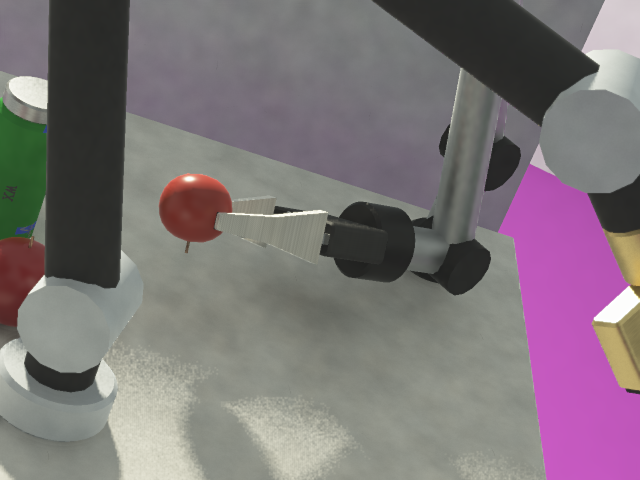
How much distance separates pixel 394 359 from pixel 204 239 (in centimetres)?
22.7

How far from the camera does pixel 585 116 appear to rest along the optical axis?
125.3 centimetres

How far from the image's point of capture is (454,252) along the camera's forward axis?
1.785 meters

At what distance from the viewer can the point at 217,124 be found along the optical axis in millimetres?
2090

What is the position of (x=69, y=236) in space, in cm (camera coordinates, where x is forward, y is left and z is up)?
(141.5, 17.8, 0.2)

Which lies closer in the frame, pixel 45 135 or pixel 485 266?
pixel 45 135

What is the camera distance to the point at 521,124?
2084 mm

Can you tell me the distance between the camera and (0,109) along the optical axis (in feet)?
5.343

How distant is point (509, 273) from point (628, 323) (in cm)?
66.1

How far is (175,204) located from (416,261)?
26.3 cm

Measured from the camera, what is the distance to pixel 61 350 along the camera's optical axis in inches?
56.80

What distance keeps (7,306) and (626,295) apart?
1.646ft

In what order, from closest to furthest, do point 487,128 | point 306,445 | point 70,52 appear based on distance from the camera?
point 70,52
point 306,445
point 487,128

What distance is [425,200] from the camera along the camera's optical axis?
6.988 feet

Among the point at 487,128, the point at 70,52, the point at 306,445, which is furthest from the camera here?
the point at 487,128

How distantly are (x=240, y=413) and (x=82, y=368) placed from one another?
0.624 feet

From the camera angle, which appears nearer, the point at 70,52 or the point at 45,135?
the point at 70,52

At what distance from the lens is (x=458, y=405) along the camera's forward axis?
1719mm

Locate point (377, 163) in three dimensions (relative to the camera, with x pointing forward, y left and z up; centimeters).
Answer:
(210.9, -6.1, 8.1)

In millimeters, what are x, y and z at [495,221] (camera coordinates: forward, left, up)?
(2141, -189, 20)

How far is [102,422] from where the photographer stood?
1496mm

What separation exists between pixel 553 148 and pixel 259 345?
0.490m
